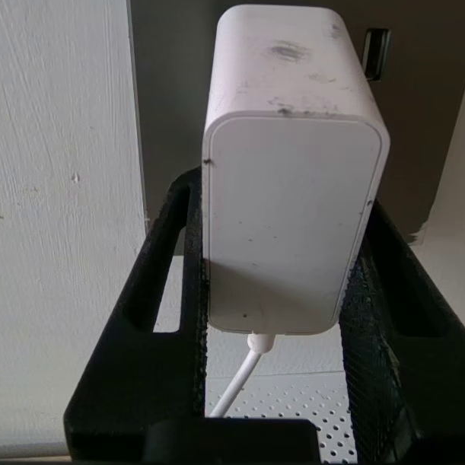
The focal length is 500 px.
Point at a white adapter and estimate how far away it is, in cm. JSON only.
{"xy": [296, 139], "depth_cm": 8.2}
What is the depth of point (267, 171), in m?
0.086
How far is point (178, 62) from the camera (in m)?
0.123
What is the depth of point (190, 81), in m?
0.126
